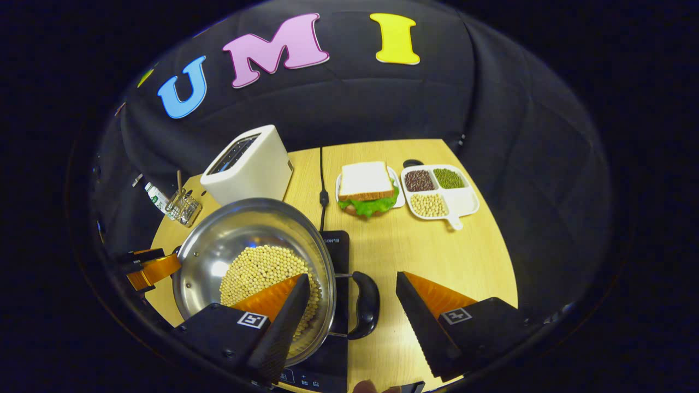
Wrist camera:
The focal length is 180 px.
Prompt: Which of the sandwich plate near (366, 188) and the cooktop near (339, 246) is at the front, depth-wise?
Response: Pretty sure it's the cooktop.

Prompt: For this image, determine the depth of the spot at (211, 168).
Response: 0.277 m or so.

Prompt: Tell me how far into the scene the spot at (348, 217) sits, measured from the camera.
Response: Roughly 0.331 m.

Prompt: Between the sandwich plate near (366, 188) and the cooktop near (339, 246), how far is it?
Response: approx 0.124 m

